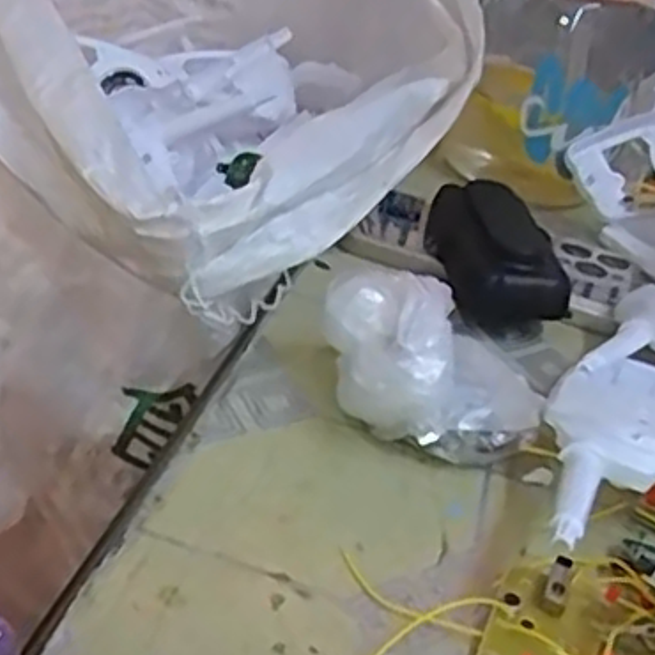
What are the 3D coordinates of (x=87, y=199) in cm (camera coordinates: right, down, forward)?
(-9.0, -4.8, 37.1)

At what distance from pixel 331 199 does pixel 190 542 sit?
15.1 cm

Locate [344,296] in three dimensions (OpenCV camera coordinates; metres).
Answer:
(0.006, -0.011, 0.358)

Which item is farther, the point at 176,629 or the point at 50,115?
the point at 50,115

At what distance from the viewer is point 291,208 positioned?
373mm

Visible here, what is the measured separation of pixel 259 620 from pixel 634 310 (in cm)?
22.9

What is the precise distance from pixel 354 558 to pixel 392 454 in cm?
5.6

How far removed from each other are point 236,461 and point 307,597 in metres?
0.061

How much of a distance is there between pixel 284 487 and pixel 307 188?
0.114 m

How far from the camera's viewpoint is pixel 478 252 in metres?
0.448

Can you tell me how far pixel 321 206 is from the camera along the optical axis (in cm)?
38.7

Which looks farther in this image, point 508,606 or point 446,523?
point 446,523

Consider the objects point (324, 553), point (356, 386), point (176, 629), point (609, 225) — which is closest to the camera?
point (176, 629)

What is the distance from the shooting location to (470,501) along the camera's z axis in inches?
13.62

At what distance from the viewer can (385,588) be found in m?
0.301

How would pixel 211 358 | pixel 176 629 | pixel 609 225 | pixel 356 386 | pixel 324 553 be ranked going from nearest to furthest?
1. pixel 176 629
2. pixel 324 553
3. pixel 356 386
4. pixel 211 358
5. pixel 609 225

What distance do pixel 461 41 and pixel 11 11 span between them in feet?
0.694

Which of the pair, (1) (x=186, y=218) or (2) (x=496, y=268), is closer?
(1) (x=186, y=218)

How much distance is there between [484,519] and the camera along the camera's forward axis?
340 mm

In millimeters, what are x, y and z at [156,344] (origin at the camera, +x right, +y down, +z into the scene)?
(-72, 7, 425)

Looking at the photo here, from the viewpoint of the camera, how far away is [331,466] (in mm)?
348

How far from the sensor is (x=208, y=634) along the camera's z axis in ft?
0.897

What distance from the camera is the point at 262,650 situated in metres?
0.274
